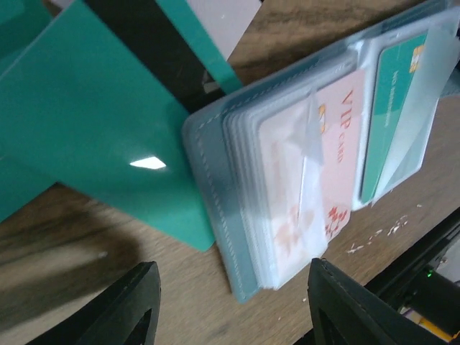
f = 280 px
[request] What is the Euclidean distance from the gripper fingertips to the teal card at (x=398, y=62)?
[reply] 10.9 cm.
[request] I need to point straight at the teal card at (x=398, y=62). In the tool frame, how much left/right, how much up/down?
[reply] 6.9 cm right / 6.5 cm up.
